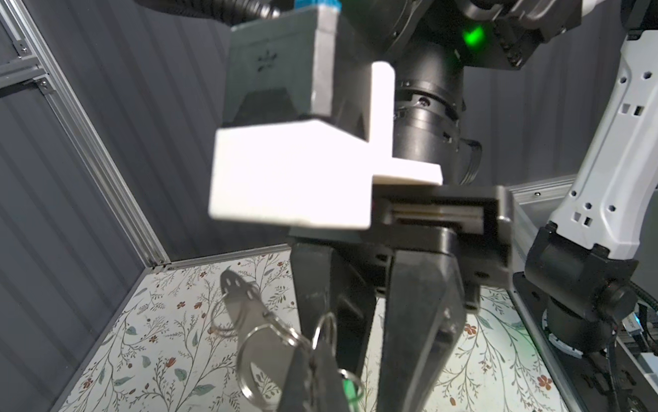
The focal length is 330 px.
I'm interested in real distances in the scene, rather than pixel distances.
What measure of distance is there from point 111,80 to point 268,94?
700mm

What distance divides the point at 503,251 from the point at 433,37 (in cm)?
11.5

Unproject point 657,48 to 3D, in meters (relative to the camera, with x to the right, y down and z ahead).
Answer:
(0.281, -0.128, 0.292)

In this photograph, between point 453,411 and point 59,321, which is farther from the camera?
point 59,321

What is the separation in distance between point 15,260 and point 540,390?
0.761m

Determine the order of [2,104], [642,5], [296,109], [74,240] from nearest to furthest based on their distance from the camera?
[296,109] → [642,5] → [2,104] → [74,240]

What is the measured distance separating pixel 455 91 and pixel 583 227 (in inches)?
10.31

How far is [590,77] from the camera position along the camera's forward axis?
587mm

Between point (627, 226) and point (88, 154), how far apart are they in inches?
33.53

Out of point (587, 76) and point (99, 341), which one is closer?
point (587, 76)

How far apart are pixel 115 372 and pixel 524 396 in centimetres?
59.9

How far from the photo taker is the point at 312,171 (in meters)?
0.063

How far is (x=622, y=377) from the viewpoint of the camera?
1.292 ft

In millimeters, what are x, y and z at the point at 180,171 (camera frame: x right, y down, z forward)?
(-324, -71, 704)

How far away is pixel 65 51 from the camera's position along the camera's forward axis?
0.572 m

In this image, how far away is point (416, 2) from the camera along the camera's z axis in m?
0.159

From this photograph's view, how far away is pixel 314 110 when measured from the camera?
0.062m

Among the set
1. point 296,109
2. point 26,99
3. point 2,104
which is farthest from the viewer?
point 26,99

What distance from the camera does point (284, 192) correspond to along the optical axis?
0.217 feet

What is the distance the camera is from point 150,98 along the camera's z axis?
0.616m

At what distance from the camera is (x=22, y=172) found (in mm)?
540

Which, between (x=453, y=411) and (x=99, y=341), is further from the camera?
(x=99, y=341)

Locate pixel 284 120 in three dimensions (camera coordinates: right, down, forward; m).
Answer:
(-0.009, -0.016, 0.065)
